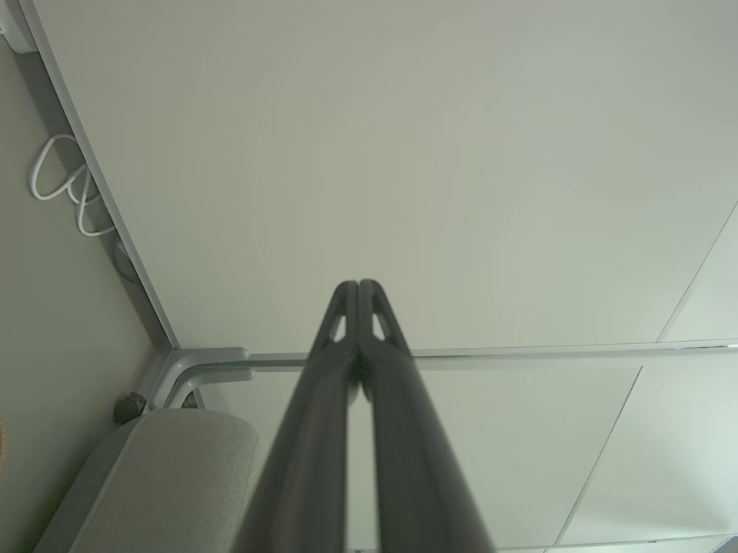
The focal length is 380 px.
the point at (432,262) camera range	30.7 inches
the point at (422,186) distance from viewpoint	26.9 inches
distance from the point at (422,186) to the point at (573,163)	10.6 inches
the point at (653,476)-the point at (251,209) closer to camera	the point at (251,209)
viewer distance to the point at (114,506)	21.9 inches
